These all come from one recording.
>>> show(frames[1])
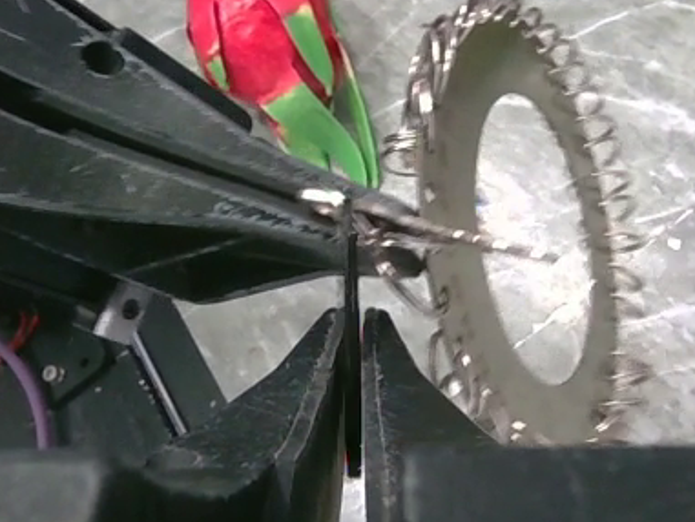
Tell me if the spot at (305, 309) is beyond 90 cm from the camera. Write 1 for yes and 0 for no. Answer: 0
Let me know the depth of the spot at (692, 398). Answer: Estimated at 34.6 cm.
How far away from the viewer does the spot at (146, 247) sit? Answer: I'd estimate 18.7 cm.
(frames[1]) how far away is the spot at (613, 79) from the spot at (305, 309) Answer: Somewhere around 23.0 cm.
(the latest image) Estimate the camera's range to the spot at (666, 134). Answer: About 39.3 cm.
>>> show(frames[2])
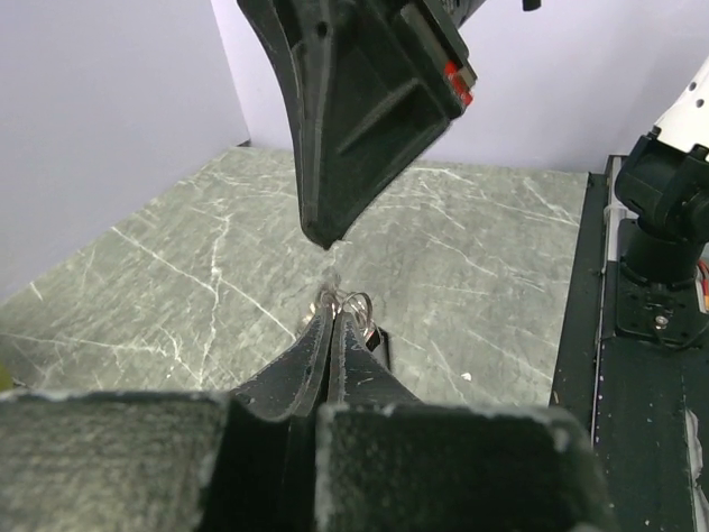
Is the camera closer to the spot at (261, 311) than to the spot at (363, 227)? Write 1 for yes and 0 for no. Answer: 1
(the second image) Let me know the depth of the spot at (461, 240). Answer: 57.4 cm, roughly.
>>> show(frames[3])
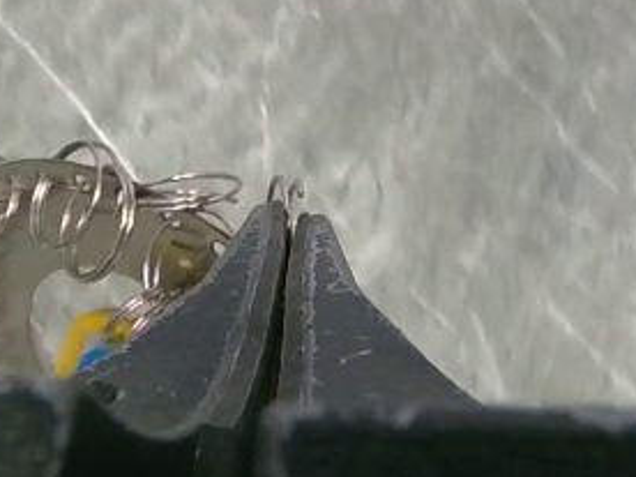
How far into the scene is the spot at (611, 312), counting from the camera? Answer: That's 44.4 cm.
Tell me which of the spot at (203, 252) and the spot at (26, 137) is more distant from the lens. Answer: The spot at (26, 137) is further away.
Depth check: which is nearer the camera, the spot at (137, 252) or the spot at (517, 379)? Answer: Pretty sure it's the spot at (137, 252).
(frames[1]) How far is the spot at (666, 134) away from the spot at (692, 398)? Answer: Close to 14.7 cm.
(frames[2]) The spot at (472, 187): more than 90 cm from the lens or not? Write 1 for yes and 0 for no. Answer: 0
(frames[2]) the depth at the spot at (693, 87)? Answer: About 36.1 cm from the camera.
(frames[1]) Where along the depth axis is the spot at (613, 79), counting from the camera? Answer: Roughly 41.5 cm.
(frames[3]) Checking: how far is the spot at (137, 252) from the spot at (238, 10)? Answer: I get 35.4 cm.
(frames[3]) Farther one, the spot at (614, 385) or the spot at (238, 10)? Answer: The spot at (238, 10) is farther.
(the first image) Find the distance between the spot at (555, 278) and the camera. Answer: Depth: 38.9 cm.
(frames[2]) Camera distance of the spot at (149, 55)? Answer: It's about 74.3 cm away.
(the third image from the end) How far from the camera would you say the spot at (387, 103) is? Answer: About 46.4 cm.
